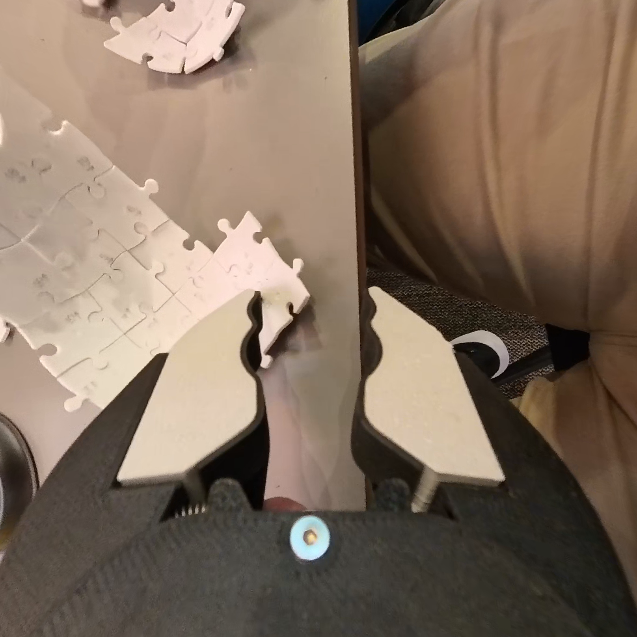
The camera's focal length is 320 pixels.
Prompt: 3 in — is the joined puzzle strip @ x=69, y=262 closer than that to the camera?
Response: no

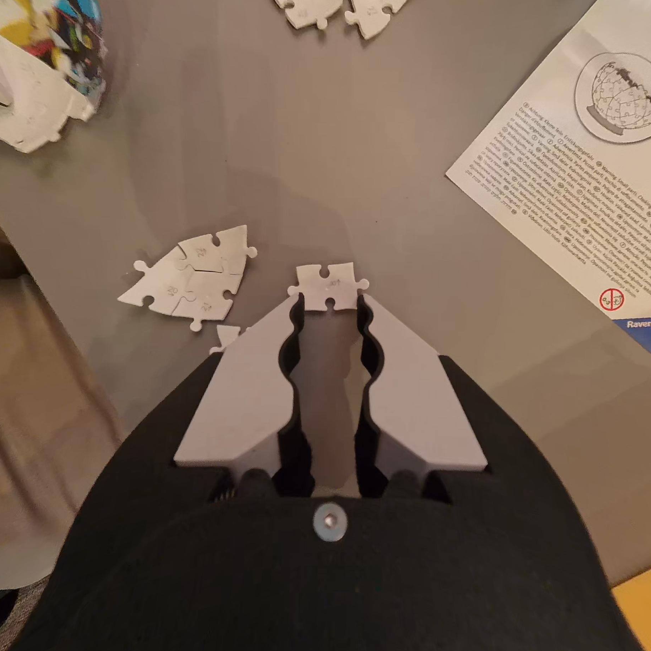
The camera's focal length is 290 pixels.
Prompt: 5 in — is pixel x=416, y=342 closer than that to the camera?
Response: yes

